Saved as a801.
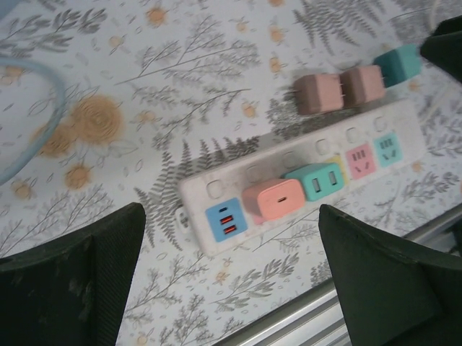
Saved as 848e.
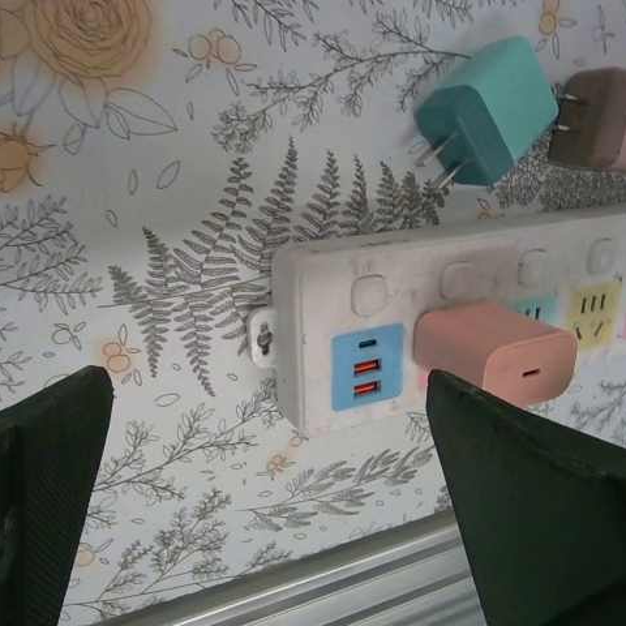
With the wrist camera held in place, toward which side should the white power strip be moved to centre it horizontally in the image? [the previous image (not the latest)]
Left

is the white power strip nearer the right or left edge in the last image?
Right

